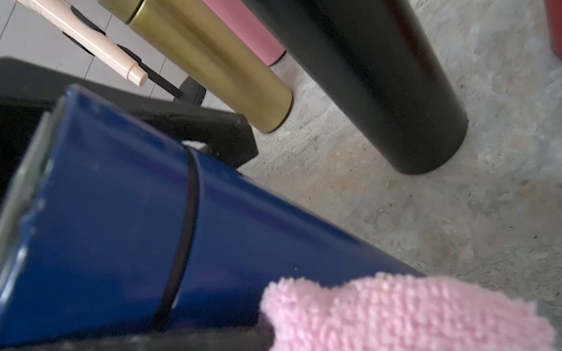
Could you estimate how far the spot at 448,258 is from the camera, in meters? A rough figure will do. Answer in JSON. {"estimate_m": 0.23}
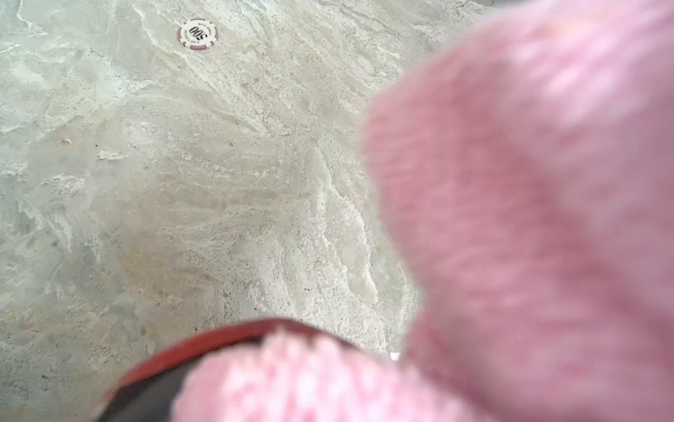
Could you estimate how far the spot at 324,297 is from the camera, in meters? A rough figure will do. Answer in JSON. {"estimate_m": 0.29}
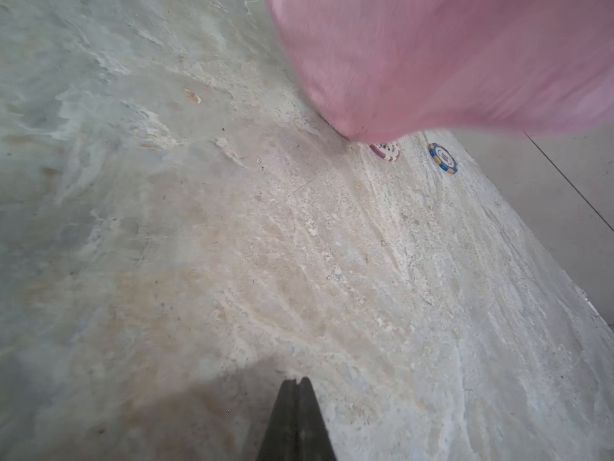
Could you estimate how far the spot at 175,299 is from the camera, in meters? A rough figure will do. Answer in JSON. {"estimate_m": 0.10}
